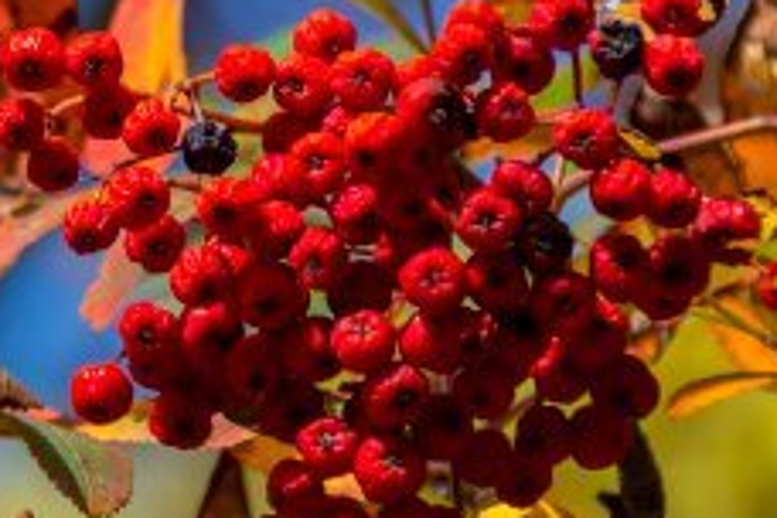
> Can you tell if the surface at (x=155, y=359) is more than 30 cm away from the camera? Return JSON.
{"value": true}
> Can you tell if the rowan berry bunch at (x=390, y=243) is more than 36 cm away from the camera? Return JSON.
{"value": true}
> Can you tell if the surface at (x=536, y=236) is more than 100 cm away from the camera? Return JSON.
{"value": false}
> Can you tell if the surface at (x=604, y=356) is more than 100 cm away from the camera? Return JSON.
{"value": false}
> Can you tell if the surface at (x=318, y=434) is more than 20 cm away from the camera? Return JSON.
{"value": true}
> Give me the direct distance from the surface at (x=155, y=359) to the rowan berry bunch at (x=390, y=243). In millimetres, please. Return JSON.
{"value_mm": 37}
